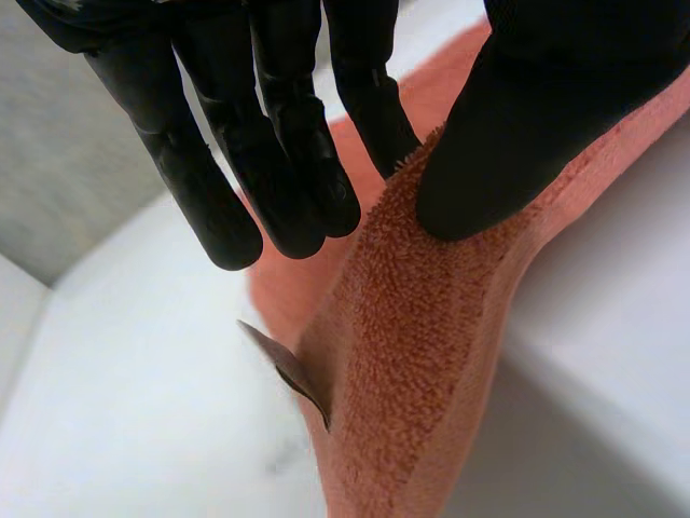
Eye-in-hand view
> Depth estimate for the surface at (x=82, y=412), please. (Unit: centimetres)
~32.4 centimetres.
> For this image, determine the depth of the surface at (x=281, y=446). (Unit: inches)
~7.8 inches.
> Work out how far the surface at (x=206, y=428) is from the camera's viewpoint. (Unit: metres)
~0.233 metres.
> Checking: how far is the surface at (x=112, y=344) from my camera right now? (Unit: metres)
~0.375 metres.
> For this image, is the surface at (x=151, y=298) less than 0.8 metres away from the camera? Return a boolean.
True
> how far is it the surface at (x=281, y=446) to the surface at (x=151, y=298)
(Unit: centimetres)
~25.5 centimetres.
